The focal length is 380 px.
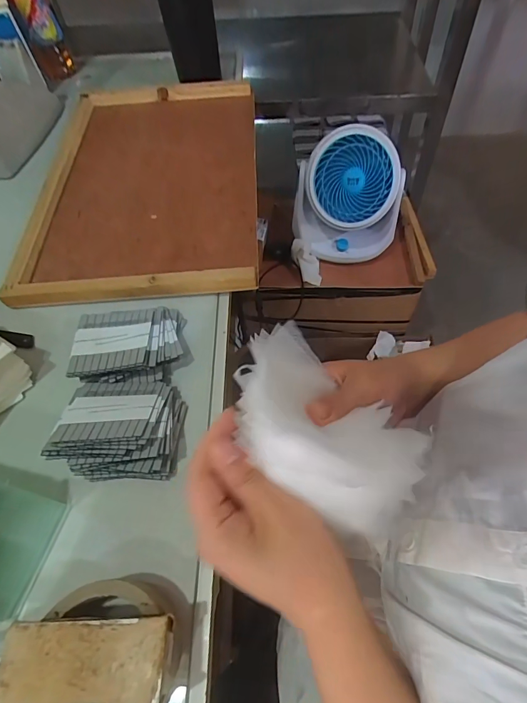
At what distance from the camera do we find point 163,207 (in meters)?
0.57

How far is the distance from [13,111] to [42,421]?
1.725 feet

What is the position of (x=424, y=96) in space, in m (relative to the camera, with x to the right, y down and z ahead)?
(0.388, -0.599, 0.938)

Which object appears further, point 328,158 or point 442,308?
point 442,308

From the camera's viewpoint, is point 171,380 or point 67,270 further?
point 67,270

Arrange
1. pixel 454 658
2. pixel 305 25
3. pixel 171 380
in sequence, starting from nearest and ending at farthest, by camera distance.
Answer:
pixel 454 658, pixel 171 380, pixel 305 25

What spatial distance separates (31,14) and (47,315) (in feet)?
1.97

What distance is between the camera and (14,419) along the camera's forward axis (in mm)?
398

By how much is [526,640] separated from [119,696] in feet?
0.77

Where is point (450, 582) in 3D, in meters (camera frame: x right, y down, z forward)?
(0.102, 0.126, 0.188)

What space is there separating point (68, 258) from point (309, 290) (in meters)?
0.56

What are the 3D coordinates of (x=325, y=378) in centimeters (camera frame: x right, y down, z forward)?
(4.8, 2.2, 28.0)

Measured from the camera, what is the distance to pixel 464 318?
177.0 cm

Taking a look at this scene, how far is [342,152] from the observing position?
78.2 centimetres

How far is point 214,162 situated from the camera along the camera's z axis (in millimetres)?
626

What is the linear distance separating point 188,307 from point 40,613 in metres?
0.32

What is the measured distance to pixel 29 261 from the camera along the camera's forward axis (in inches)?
19.72

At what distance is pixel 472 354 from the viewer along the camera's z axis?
1.064 ft

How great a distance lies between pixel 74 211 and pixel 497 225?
1.81 metres

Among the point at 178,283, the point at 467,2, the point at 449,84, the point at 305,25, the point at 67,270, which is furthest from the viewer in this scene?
the point at 305,25

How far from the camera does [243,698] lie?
36.2 cm

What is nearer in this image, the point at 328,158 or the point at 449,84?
the point at 328,158

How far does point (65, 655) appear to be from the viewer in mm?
238
